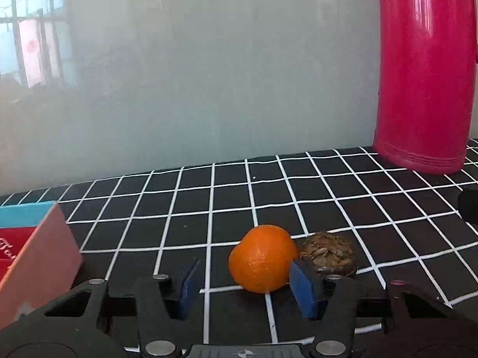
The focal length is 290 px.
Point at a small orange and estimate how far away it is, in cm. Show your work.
Pixel: (260, 262)
Opposite edges: (242, 286), (288, 233)
Apparent span = √((288 - 242)² + (286 - 233)²) = 70 px
Actual span ≈ 4.3 cm
Distance = focal length × actual span / apparent span = 290 × 4.3 / 70 = 17.8 cm
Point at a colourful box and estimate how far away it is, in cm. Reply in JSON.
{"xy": [3, 262], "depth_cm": 20.4}
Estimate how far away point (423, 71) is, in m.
0.261
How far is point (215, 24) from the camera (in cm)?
31.2
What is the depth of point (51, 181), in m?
0.387
